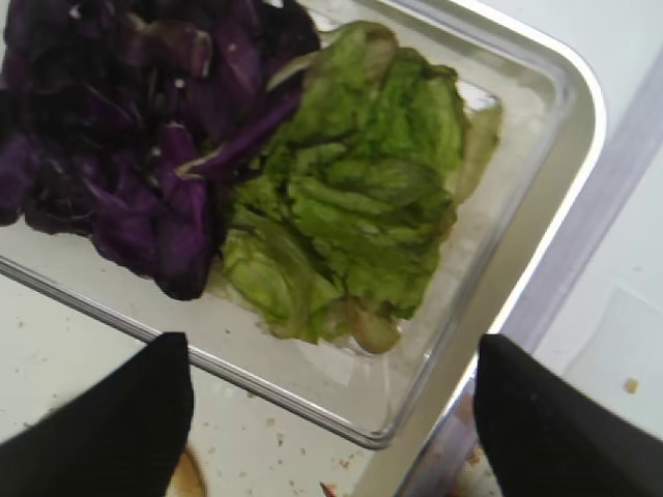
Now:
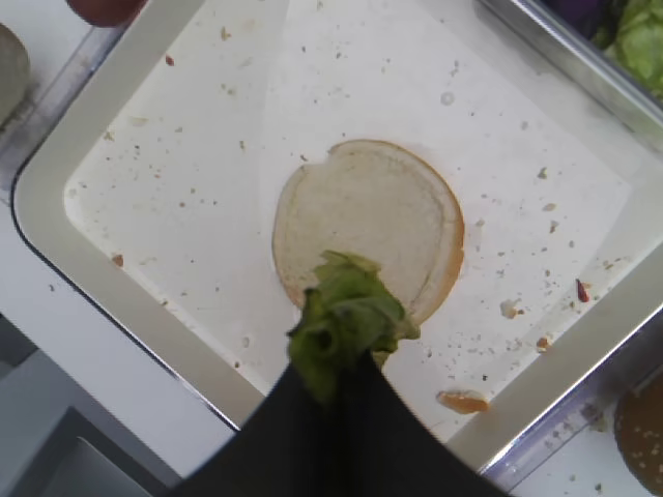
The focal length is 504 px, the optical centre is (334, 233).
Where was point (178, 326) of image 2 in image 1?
out of view
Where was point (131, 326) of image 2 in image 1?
out of view
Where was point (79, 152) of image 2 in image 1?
out of view
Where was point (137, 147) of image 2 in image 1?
out of view
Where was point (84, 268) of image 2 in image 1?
out of view
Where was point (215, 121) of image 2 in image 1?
out of view
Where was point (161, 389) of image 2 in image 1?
out of view
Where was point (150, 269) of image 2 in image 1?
out of view
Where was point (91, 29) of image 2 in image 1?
out of view
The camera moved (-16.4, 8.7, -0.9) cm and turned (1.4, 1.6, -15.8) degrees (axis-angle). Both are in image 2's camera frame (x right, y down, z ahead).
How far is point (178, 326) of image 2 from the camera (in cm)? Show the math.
In image 1: out of view, so can't triangulate
Depth by eye: about 26.1 cm
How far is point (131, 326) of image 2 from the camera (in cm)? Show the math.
In image 1: out of view, so can't triangulate
Depth by eye: about 24.5 cm
